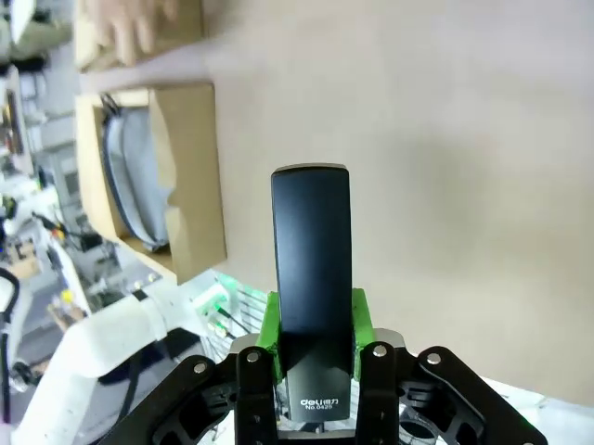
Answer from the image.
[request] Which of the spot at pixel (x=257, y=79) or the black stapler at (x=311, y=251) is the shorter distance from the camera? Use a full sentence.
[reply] When the spot at pixel (x=257, y=79) and the black stapler at (x=311, y=251) are compared by distance to the camera, the closer is the black stapler at (x=311, y=251).
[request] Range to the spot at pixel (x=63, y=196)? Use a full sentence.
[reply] The spot at pixel (x=63, y=196) lies at roughly 1.677 m from the camera.
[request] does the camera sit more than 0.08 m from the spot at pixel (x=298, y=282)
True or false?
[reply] True.
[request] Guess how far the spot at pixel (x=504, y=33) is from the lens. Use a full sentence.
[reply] In this image, the depth of the spot at pixel (x=504, y=33) is roughly 0.175 m.
